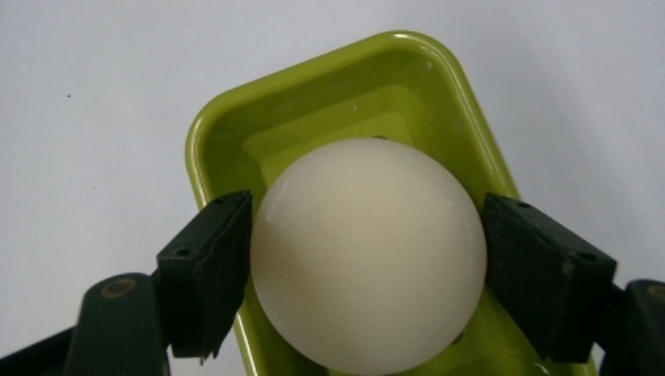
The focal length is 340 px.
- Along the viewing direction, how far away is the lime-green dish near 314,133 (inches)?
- 5.2in
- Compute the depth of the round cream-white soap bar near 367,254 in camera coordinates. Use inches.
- 3.0in
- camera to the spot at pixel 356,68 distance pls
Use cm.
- 11.1cm
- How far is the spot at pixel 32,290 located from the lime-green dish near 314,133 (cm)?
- 14.3cm
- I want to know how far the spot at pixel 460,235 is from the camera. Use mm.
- 76mm
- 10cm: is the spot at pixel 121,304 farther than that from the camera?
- no
